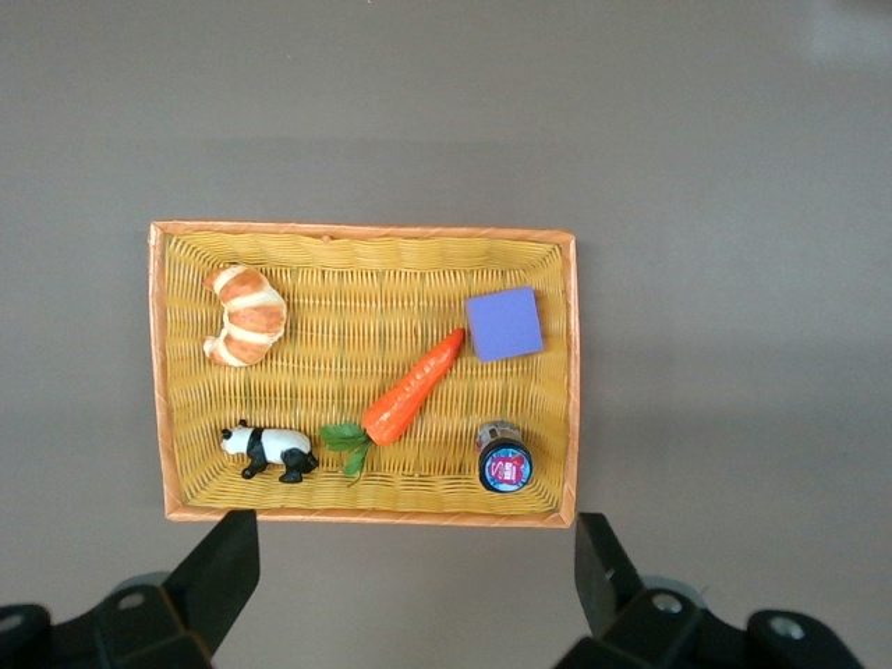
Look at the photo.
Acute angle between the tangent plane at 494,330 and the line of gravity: 90 degrees
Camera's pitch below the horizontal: 86 degrees
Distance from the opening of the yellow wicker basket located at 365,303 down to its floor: 64 mm
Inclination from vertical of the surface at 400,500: 16 degrees
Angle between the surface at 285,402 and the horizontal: 1 degree
